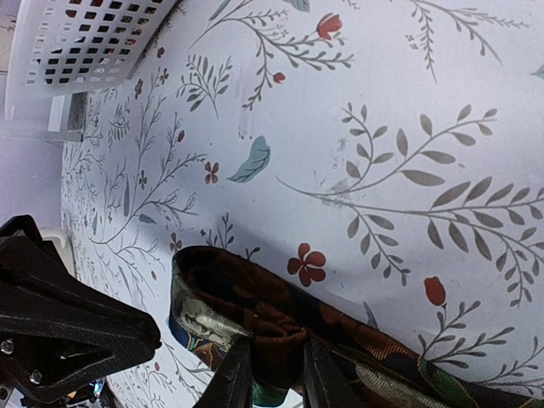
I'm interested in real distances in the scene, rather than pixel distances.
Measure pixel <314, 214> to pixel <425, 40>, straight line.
0.073 meters.
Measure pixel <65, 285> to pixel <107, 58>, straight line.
0.173 meters.
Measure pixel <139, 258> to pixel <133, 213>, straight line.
0.036 meters.
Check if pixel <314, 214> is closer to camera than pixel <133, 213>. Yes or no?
Yes.
